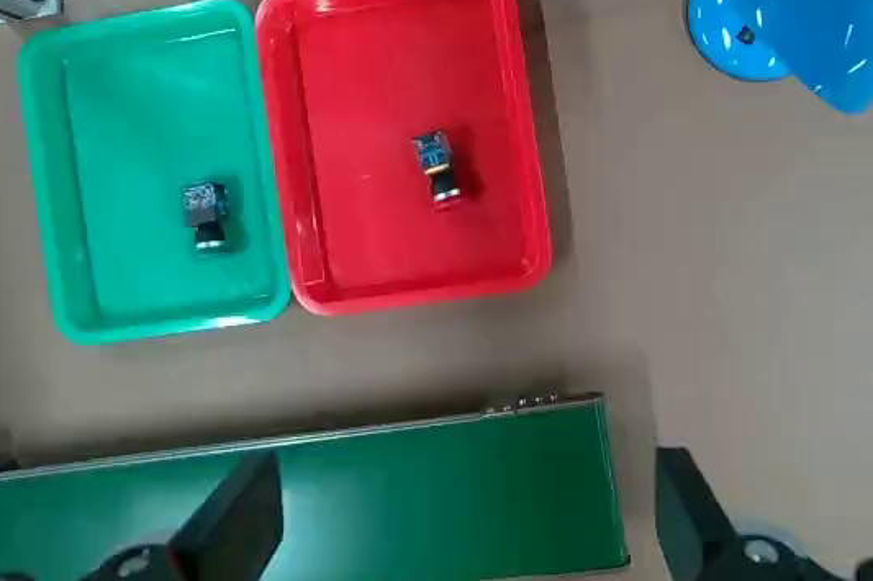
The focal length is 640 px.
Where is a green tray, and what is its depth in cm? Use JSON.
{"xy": [140, 103], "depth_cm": 67.7}
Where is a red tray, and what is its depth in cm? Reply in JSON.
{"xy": [387, 56], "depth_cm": 65.1}
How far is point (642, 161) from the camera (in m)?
0.632
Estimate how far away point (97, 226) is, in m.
0.684
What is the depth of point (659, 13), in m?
0.628
